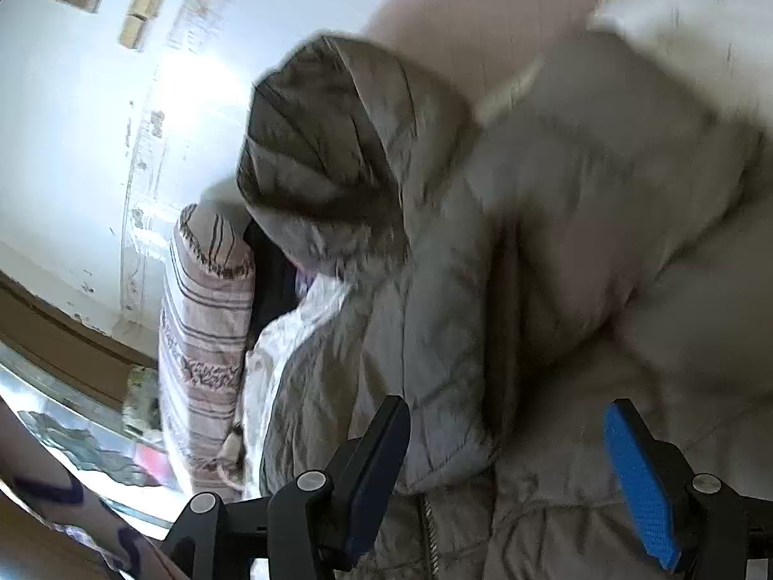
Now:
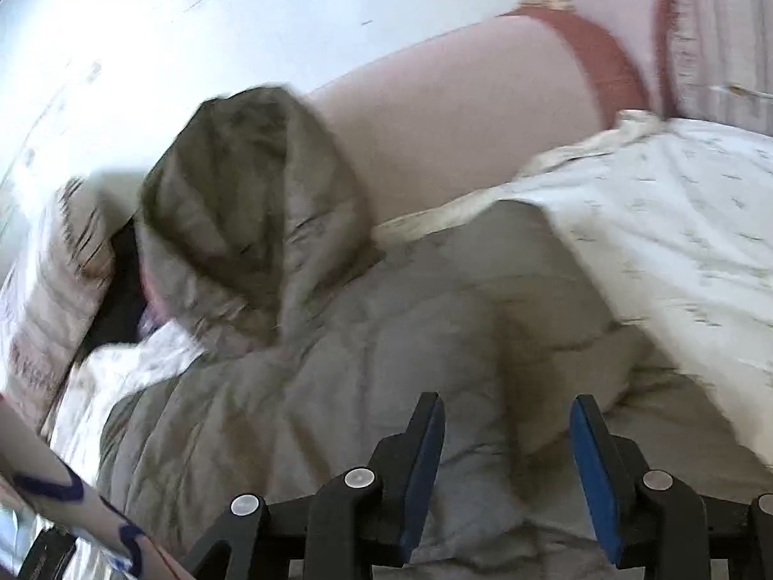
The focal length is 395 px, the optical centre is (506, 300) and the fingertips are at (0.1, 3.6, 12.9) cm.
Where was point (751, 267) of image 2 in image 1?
out of view
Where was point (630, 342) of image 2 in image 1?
[737, 140]
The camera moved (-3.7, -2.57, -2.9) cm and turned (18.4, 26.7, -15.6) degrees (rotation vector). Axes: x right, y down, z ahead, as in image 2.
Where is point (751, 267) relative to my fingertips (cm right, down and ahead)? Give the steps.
In image 1: out of view, so can't triangulate
Depth by eye: about 26.2 cm
Right of the camera: about 18.9 cm
Down from the camera: about -2.6 cm
From the fingertips = (right, down, depth) - fingertips = (18.9, -2.6, 26.2) - (0.1, 3.6, 12.9) = (18.8, -6.2, 13.3) cm
Between the fingers? no
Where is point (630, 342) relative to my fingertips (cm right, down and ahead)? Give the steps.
In image 1: (737, 140)
Lens distortion: too large to triangulate
Depth by eye: about 21.1 cm
Right of the camera: about 6.9 cm
Down from the camera: about 2.3 cm
From the fingertips = (right, down, depth) - fingertips = (6.9, 2.3, 21.1) - (0.1, 3.6, 12.9) = (6.8, -1.3, 8.2) cm
Between the fingers? no
